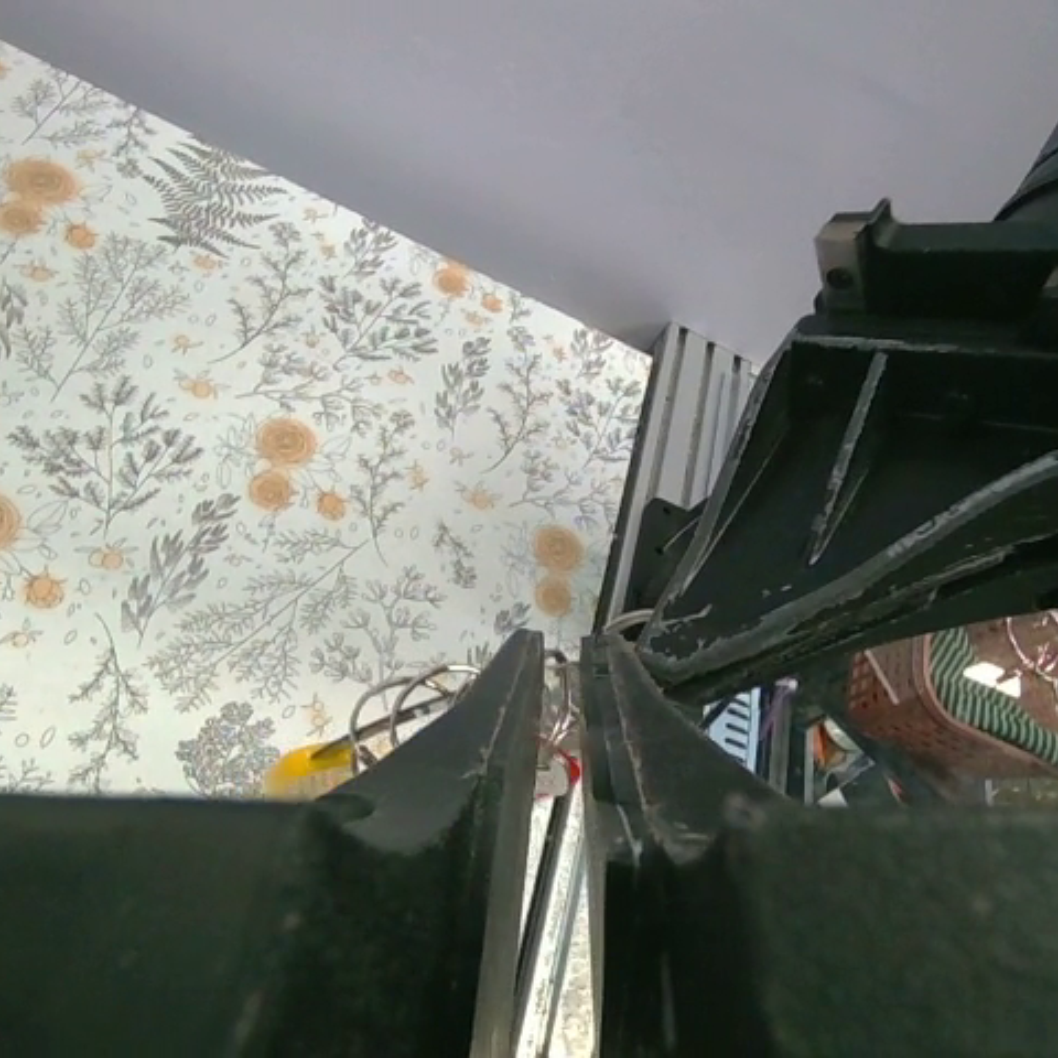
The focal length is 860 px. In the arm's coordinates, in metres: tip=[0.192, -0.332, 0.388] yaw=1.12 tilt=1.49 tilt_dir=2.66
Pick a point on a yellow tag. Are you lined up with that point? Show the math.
Yellow tag: pixel (314, 770)
Spot straight below the gripper: (264, 965)
Gap right in the image: about 0.004 m
Gap up in the image: about 0.092 m
Image right, in the arm's axes = (cos(yaw), sin(yaw)) = (cos(1.12), sin(1.12)) = (0.436, 0.900)
Image up, in the arm's axes = (-sin(yaw), cos(yaw)) = (-0.900, 0.436)
Move = gap right * image right + gap up * image up = 0.004 * (0.436, 0.900) + 0.092 * (-0.900, 0.436) = (-0.081, 0.044) m
Goal = tip + move = (0.192, -0.332) + (-0.081, 0.044) = (0.111, -0.288) m
Distance to move = sqrt((-0.081)^2 + 0.044^2) = 0.092 m
Lined up (within 0.02 m)? 0.092 >= 0.02, so no
